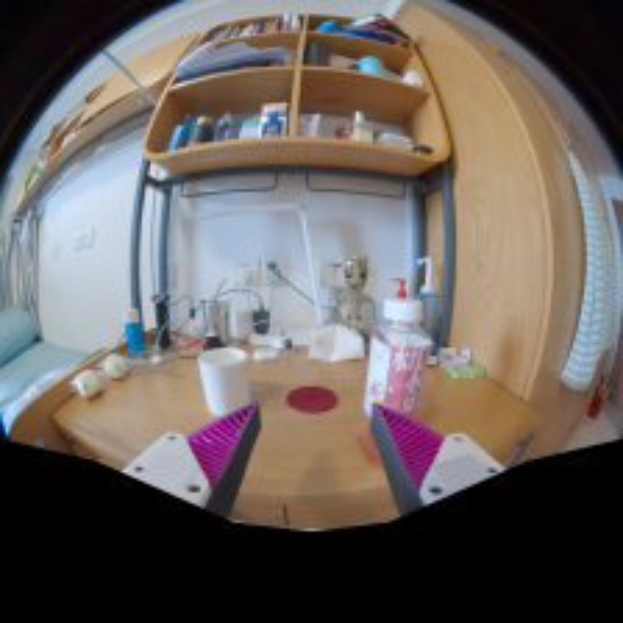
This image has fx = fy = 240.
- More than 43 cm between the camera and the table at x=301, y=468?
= no
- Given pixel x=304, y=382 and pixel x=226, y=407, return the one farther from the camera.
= pixel x=304, y=382
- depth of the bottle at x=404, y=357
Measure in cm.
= 19.7
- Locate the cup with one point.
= x=223, y=379
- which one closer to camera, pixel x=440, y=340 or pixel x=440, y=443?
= pixel x=440, y=443
